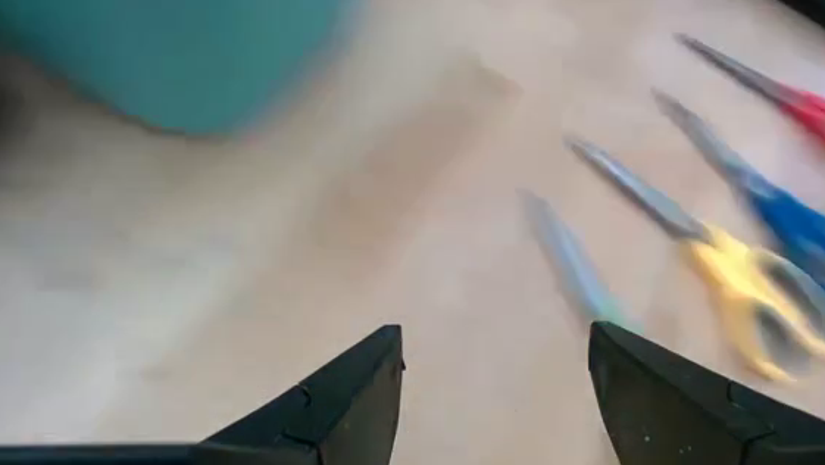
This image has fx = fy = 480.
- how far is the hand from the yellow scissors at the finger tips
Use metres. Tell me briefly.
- I estimate 0.252 m.
